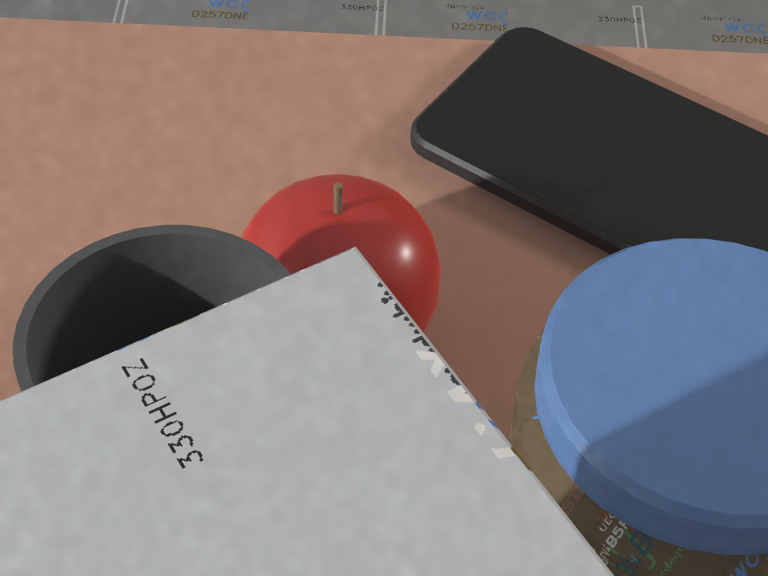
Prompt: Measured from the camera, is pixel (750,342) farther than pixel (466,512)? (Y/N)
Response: Y.

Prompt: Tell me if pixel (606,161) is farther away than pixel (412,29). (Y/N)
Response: N.

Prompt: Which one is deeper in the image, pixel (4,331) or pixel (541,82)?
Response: Pixel (541,82).

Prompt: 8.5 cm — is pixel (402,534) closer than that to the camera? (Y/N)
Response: N.

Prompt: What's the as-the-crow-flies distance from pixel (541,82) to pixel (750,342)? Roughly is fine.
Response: 21 cm.

